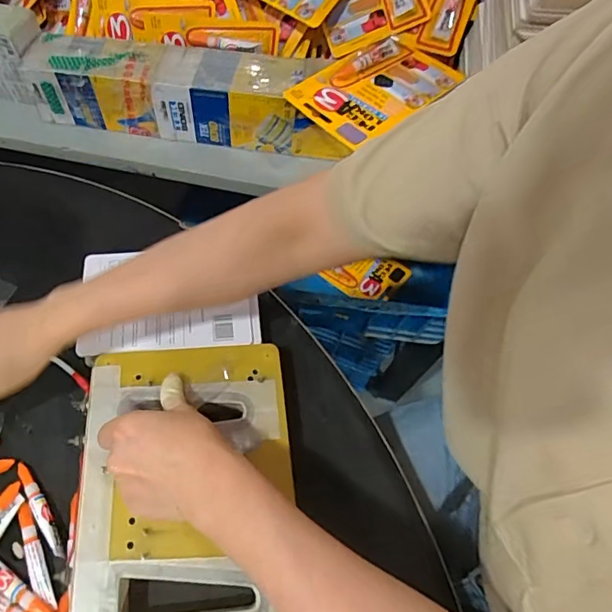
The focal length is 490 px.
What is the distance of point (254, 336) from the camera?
458 mm

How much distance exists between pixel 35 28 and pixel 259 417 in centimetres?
55.0

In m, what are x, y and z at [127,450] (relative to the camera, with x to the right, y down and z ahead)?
(-0.127, 0.100, 0.332)

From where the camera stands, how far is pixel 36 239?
515mm

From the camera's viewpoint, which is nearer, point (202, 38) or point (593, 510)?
point (593, 510)

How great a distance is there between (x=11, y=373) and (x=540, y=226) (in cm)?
36.6

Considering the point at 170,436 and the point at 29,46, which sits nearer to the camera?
the point at 170,436

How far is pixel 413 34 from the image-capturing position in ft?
1.906

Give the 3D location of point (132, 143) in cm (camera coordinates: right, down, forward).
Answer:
(-22.8, -21.3, 59.3)

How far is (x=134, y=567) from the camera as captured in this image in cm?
35.8

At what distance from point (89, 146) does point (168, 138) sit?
10.2 centimetres

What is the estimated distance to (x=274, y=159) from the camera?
604mm

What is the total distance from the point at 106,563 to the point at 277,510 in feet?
0.513

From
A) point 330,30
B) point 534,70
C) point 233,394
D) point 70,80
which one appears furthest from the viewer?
point 330,30

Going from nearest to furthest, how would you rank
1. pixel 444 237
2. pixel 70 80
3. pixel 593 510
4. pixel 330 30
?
pixel 593 510
pixel 444 237
pixel 70 80
pixel 330 30

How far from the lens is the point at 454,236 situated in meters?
0.312

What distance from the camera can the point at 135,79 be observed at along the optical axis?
520 millimetres

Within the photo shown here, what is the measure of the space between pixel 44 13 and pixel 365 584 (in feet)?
2.657

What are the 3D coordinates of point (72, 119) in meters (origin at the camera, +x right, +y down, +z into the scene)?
(-0.307, -0.246, 0.577)

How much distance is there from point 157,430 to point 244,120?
38.1 centimetres

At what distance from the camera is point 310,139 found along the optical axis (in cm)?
57.6

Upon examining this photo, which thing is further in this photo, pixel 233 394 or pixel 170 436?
pixel 233 394

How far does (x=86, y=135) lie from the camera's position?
584mm
